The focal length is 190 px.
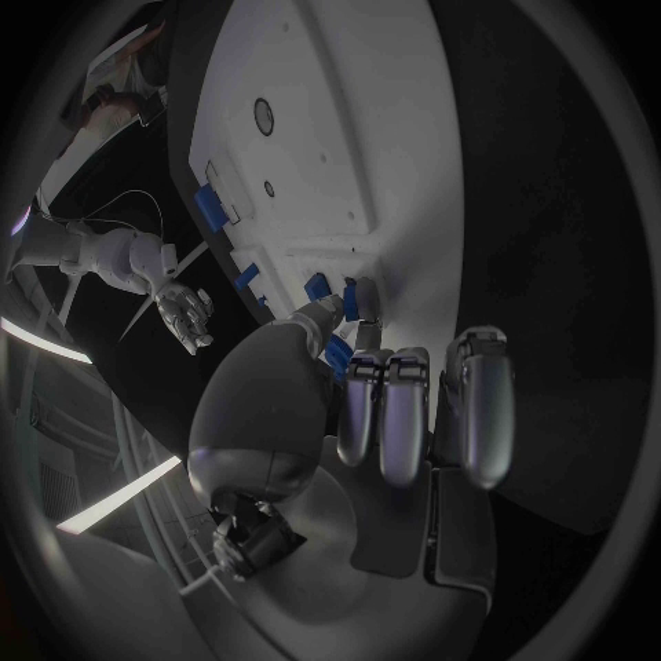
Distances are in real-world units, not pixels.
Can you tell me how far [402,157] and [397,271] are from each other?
0.059 m

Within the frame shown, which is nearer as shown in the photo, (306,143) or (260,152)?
(306,143)

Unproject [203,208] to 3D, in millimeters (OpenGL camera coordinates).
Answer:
(-199, 151, -223)

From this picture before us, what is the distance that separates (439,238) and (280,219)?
0.133m

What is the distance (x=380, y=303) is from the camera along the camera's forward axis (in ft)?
0.439

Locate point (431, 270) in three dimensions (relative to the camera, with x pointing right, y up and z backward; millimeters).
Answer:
(56, 28, -97)

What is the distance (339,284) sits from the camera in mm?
157

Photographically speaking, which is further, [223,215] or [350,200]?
[223,215]

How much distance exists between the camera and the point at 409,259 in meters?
0.104

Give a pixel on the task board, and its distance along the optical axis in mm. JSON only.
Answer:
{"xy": [325, 124], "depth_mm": 72}

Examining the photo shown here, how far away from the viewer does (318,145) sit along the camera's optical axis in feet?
0.272

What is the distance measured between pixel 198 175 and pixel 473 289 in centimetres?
40.8

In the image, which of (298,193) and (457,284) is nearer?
(457,284)

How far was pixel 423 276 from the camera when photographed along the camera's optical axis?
0.341ft

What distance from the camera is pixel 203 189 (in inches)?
8.32

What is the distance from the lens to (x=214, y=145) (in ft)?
0.521

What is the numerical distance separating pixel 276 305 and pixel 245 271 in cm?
7.9

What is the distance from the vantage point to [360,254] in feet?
0.416
